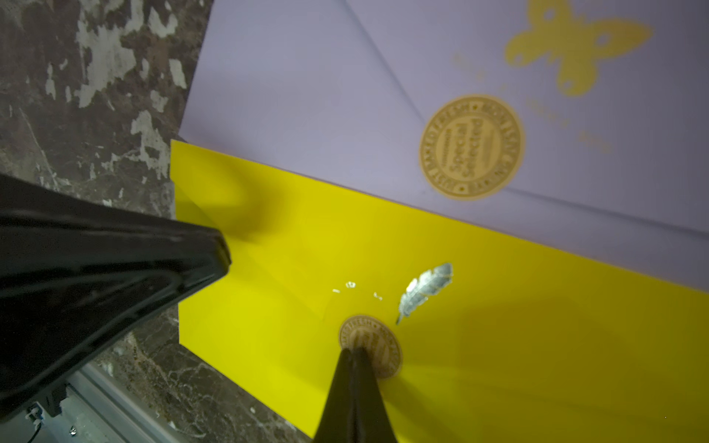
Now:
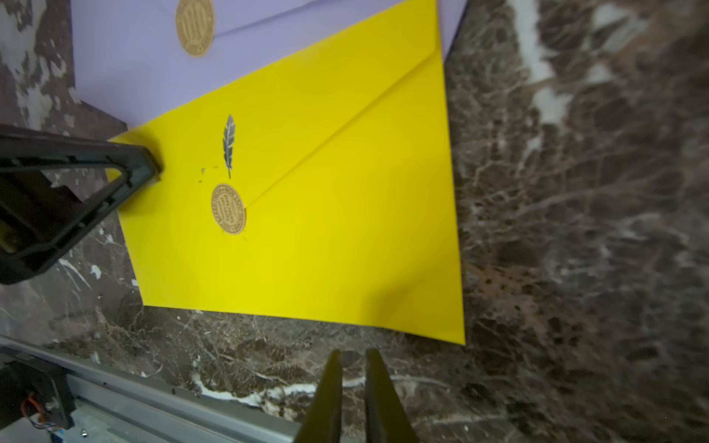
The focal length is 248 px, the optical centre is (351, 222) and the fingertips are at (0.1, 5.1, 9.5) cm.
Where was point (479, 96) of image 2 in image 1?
out of view
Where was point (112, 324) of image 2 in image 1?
[145, 354]
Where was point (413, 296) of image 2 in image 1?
out of view
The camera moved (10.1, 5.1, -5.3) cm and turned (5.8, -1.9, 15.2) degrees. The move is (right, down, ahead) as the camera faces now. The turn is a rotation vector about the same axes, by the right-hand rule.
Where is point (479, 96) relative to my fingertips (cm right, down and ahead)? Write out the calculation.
Match in image 1: out of view, so can't triangulate
Depth ≈ 8.1 cm
Right of the camera ≈ 4.2 cm
Down from the camera ≈ -3.8 cm
Offset = (right, down, depth) − fingertips = (4.2, -3.8, 8.1) − (0.1, 5.1, 9.5) = (4.1, -8.9, -1.4) cm
Between the fingers? no
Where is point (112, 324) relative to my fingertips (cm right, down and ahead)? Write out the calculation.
Match in image 1: (145, 354)
Lens distortion: small
Without the rotation = (145, 354) rotated by (-5.8, 1.9, -15.2) degrees = (191, 436)
Parallax in y = 436 − 324 = 112 px
Pixels from centre = 436 − 222 = 214 px
Depth = (focal length × move down − pixels from centre × move ahead) / parallax = (248 × 5.1 − 214 × (-5.3)) / 112 = (1264.8 − (-1134.2)) / 112 = 2399 / 112 = 21.4 cm
Right of the camera ≈ -20.7 cm
Down from the camera ≈ 8.2 cm
Offset = (right, down, depth) − fingertips = (-20.7, 8.2, 21.4) − (0.1, 5.1, 9.5) = (-20.8, 3.1, 11.9) cm
Between the fingers? no
